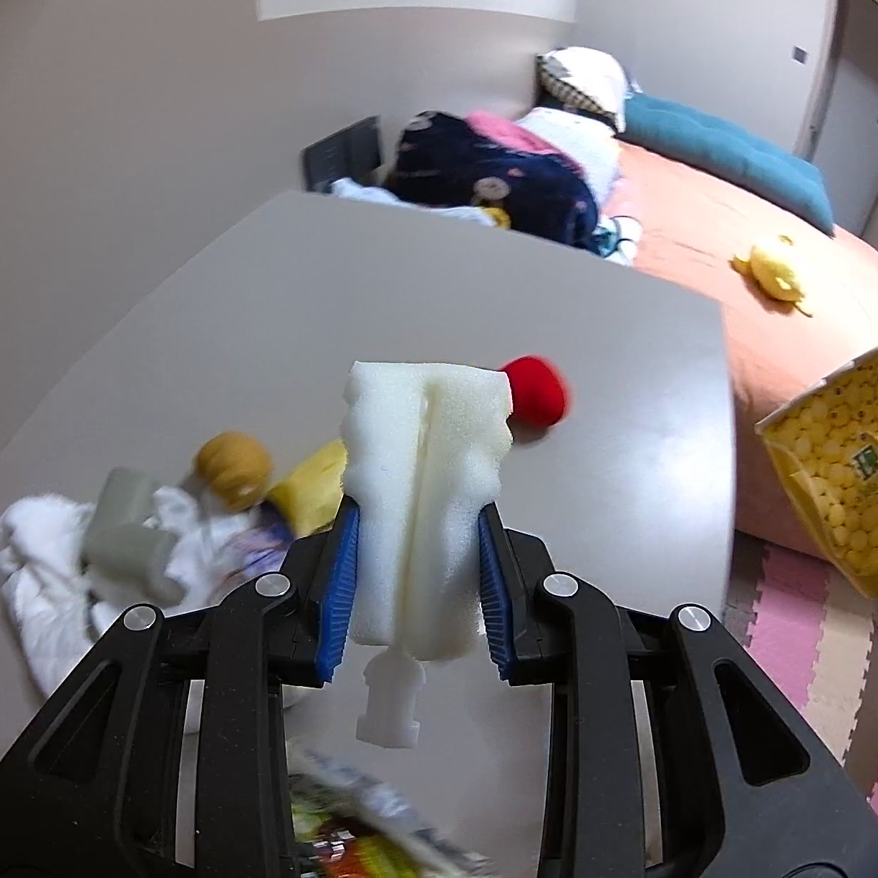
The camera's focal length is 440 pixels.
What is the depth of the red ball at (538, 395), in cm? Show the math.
Actual size ≈ 4.4 cm
Opposite edges: (530, 355), (545, 428)
Size in the image = √((545 − 530)² + (428 − 355)²) = 75 px
Depth = focal length × actual size / size in the image = 440 × 4.4 / 75 = 25.8 cm
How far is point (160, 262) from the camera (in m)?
0.353
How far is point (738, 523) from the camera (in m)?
0.875
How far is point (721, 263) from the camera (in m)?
0.901
